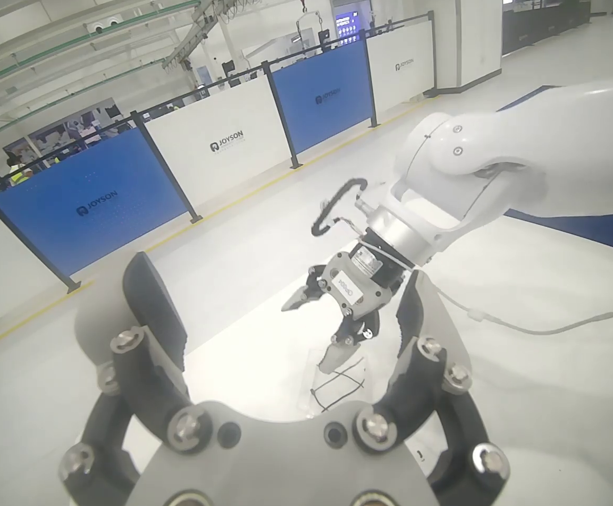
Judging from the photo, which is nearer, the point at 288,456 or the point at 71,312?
the point at 288,456

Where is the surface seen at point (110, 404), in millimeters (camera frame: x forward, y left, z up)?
(67, 59, -46)

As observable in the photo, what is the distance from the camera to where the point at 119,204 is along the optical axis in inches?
94.26

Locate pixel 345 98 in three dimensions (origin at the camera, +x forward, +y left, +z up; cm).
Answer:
(336.3, -51.8, 203.1)

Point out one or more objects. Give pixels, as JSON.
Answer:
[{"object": "zip tie", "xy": [332, 379]}]

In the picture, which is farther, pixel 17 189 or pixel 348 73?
pixel 348 73

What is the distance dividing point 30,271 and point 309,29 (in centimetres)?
525.0

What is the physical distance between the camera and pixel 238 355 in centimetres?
47.9

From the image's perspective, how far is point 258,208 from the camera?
2.670 m

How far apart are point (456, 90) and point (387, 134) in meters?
1.714

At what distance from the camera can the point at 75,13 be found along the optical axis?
2884 mm

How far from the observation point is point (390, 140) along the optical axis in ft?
10.294

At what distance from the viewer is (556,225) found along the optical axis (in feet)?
1.854

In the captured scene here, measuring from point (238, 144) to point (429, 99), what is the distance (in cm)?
316.3

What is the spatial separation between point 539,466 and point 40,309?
355.9 centimetres

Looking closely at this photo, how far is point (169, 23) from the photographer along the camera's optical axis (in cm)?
369.5

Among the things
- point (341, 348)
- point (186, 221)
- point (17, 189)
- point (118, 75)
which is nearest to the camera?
point (341, 348)

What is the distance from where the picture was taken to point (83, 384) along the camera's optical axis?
136.3 centimetres
